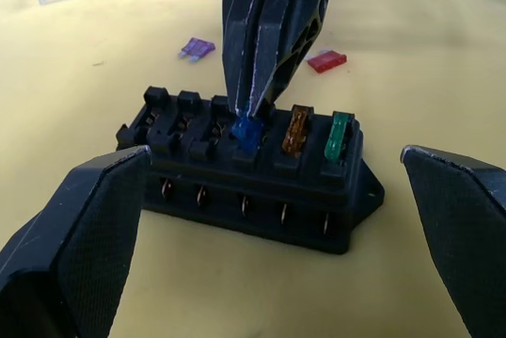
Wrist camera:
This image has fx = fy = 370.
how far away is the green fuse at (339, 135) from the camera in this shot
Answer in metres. 0.126 metres
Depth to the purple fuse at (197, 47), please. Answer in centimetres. 25.0 centimetres
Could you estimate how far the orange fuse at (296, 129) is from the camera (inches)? 5.1 inches
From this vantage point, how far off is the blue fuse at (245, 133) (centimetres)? 13.3 centimetres
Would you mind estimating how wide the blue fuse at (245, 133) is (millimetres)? 11 millimetres
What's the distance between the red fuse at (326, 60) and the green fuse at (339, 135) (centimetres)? 10.3 centimetres
